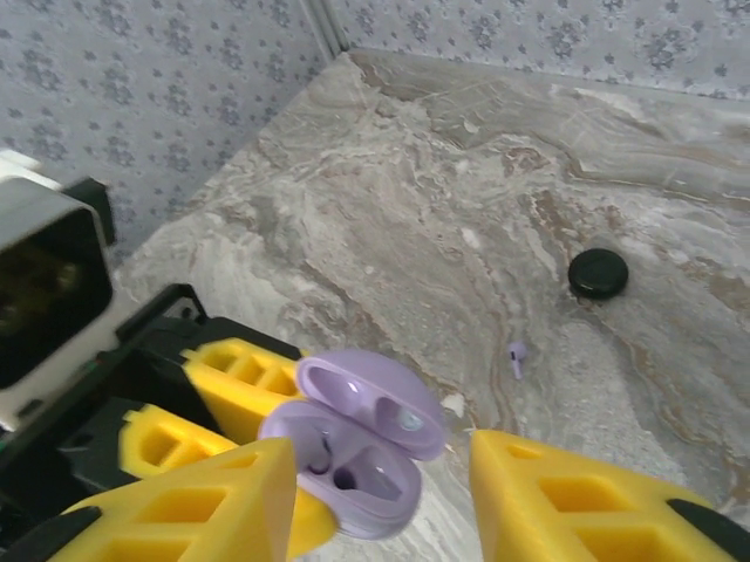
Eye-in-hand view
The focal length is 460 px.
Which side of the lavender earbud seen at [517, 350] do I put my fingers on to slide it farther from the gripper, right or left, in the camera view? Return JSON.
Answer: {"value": "left"}
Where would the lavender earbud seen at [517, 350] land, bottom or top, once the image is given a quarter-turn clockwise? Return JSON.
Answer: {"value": "bottom"}
